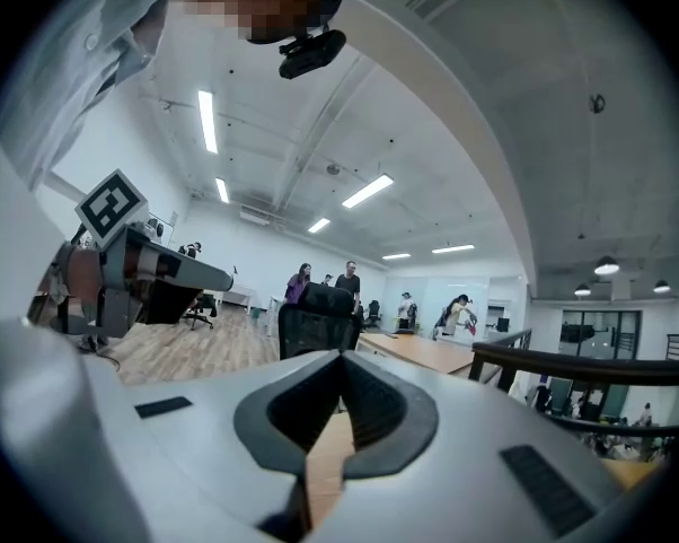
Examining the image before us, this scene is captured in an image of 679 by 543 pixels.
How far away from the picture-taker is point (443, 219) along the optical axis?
13.935 ft

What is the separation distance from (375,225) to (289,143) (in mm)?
3683

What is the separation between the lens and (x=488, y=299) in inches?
157.47

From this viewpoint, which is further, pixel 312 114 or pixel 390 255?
pixel 390 255

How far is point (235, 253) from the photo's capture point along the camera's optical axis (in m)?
4.607

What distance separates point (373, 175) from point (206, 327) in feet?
14.541

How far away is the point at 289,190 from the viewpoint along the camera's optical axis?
4.028m

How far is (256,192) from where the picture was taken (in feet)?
14.064

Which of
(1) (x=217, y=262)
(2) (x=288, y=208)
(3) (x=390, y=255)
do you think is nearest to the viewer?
(1) (x=217, y=262)

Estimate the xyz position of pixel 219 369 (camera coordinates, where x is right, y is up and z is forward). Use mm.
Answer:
(-1323, -1085, 1502)

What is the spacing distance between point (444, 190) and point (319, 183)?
2969 mm

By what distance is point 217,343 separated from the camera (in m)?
2.068

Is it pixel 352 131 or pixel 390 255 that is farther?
pixel 390 255

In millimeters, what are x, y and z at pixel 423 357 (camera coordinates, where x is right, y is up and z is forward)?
(652, -679, 1163)

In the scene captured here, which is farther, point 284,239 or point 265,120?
point 284,239

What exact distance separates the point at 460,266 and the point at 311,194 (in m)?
5.170

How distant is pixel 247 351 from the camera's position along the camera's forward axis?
86.22 inches

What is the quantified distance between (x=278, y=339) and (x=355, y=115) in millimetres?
4119

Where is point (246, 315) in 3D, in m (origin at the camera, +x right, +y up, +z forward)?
(-2.505, -1.194, 4.187)

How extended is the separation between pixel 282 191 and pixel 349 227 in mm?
2774

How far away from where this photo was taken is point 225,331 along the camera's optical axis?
2.629 meters

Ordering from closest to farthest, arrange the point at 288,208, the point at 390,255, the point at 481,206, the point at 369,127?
the point at 369,127 < the point at 481,206 < the point at 288,208 < the point at 390,255

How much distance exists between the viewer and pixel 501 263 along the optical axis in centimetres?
383.6
